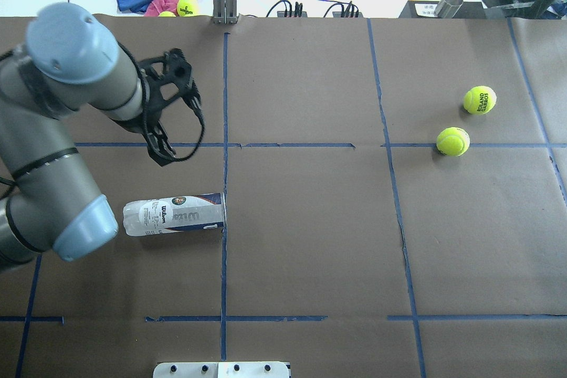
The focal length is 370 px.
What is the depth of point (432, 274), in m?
0.791
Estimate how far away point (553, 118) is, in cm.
93.1
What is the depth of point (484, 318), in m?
0.760
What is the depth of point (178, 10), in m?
1.138
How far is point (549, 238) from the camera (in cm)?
82.1
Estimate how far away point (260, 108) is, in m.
0.935
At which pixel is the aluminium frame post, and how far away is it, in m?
(224, 11), 0.990 m
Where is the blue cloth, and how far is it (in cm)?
(139, 6), 116.8 cm
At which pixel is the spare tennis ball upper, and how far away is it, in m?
(185, 8), 1.122 m
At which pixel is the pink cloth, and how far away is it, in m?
(156, 7), 1.158 m
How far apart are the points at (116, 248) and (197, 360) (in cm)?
29.1
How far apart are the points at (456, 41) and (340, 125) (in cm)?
44.0
